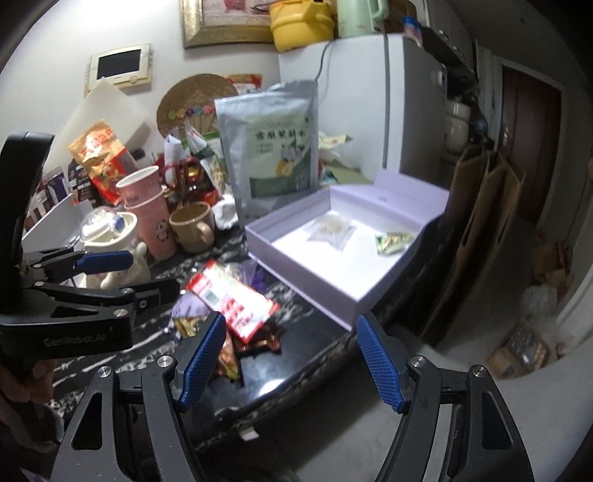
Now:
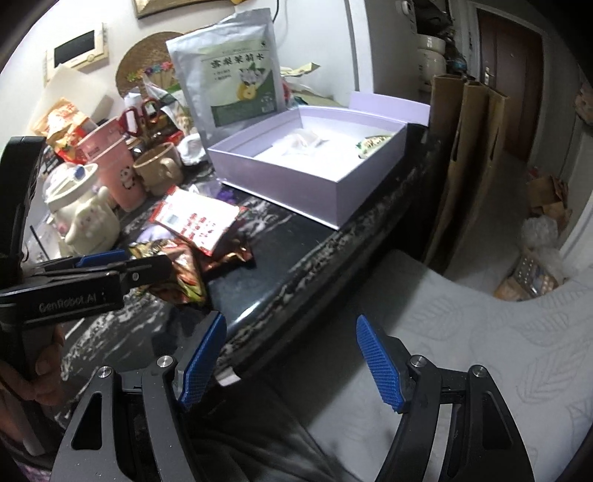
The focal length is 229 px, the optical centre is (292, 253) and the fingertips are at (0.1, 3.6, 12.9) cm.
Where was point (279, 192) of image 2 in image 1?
[305, 287]
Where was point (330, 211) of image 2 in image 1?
[348, 317]
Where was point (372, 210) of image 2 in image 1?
[381, 311]
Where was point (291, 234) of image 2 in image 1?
[313, 329]
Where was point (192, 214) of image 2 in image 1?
[231, 299]
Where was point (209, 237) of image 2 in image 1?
[246, 327]
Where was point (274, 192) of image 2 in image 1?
[301, 285]
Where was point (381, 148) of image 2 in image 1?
[399, 253]
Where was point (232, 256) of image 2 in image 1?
[264, 345]
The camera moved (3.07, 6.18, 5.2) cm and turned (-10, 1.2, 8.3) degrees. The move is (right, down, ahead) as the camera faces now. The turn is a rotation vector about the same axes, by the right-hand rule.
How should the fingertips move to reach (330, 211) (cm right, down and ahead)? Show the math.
Same point in image 1: (348, 317)
Lens distortion: too large to triangulate
Depth by eye ≈ 22.3 cm
Right of the camera ≈ 3.9 cm
Down from the camera ≈ -4.1 cm
From the fingertips = (right, down, depth) - fingertips = (3.9, -4.1, 22.3) - (0.1, 3.6, 12.9) = (3.8, -7.7, 9.4) cm
Would the fingertips close on that exact spot? no
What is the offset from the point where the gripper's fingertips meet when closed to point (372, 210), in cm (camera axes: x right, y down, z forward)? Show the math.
Same point in image 1: (381, 311)
Lens distortion: too large to triangulate
Depth by eye ≈ 25.4 cm
Right of the camera ≈ 9.5 cm
Down from the camera ≈ -5.1 cm
From the fingertips = (right, down, depth) - fingertips = (9.5, -5.1, 25.4) - (0.1, 3.6, 12.9) = (9.4, -8.7, 12.5) cm
Would the fingertips close on that exact spot? no
